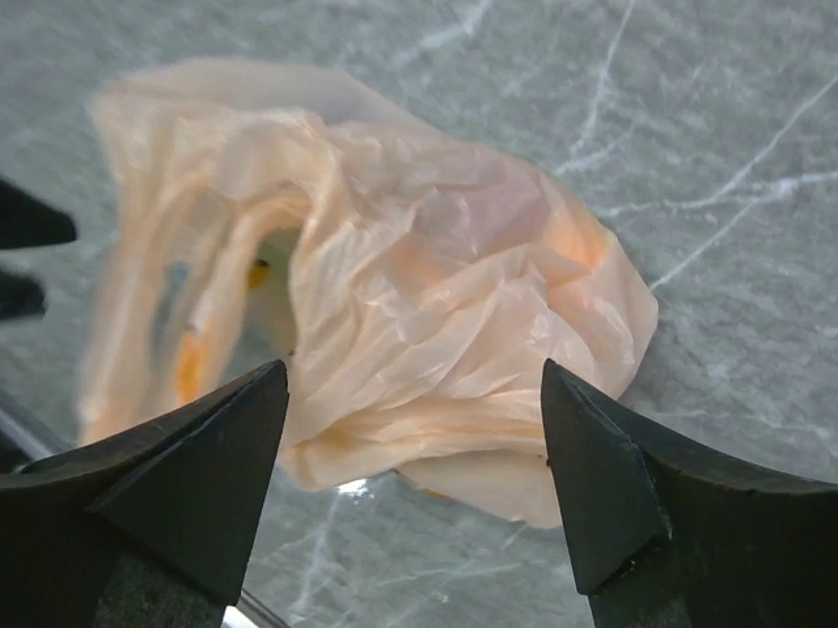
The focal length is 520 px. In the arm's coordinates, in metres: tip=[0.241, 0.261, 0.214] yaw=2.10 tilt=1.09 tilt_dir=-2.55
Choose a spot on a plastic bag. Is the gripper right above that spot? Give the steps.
Plastic bag: pixel (362, 229)
Spot straight below the gripper: (441, 391)
Gap right in the image ≈ -0.031 m
Gap up in the image ≈ 0.067 m
Image right, in the arm's axes = (cos(yaw), sin(yaw)) = (cos(2.10), sin(2.10)) = (-0.505, 0.863)
Image up, in the arm's axes = (-sin(yaw), cos(yaw)) = (-0.863, -0.505)
Move = gap right · image right + gap up · image up = -0.031 · (-0.505, 0.863) + 0.067 · (-0.863, -0.505) = (-0.042, -0.061) m
Goal = tip + move = (0.241, 0.261) + (-0.042, -0.061) = (0.199, 0.200) m
Distance to move = √((-0.042)² + (-0.061)²) = 0.074 m
Lined up (within 0.02 m)? 0.074 ≥ 0.02, so no
